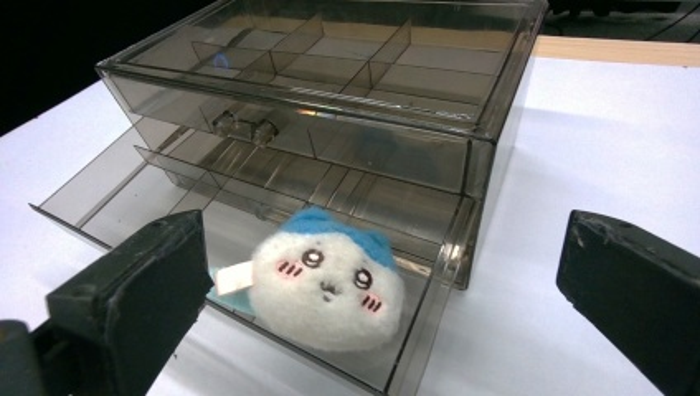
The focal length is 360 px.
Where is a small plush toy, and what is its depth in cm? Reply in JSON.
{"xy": [324, 292], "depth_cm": 13.2}
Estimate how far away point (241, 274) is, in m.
0.141
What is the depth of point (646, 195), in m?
0.220
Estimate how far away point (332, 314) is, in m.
0.130
